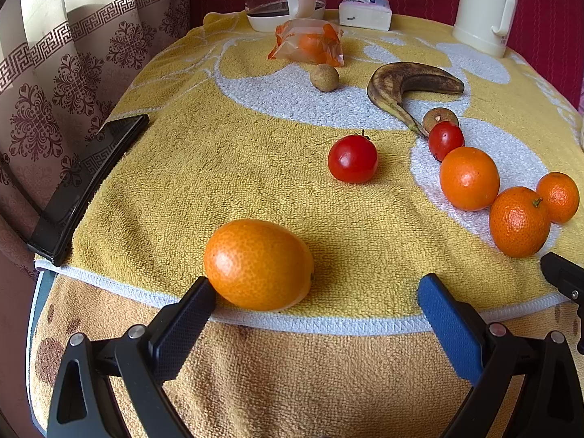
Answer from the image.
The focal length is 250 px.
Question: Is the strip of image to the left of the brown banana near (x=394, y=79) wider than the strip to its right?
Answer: yes

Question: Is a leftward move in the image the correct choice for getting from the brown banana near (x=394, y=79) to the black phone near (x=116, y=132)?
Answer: yes

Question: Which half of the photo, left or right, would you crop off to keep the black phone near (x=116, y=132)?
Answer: right

